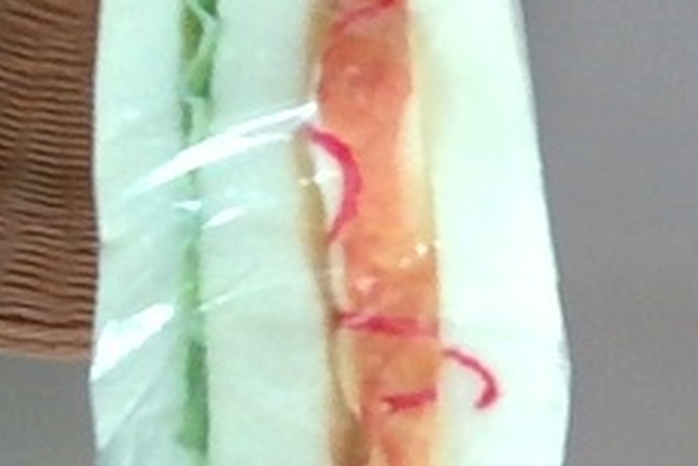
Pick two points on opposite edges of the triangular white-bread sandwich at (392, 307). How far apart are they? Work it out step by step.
Actual span: about 5.1 cm
Endpoints: (98, 326), (555, 298)
Span in the image = sqrt((555 - 98)^2 + (326 - 298)^2) = 458 px
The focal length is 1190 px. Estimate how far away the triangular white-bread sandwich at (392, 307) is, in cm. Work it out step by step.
Distance from the camera = focal length * actual span / span in the image = 1190 * 5.1 / 458 = 13.3 cm
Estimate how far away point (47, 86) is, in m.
0.475
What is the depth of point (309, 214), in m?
0.128
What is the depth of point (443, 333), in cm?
12.6
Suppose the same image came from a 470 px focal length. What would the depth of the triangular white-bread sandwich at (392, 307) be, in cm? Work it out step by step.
Distance from the camera = focal length * actual span / span in the image = 470 * 5.1 / 458 = 5.2 cm
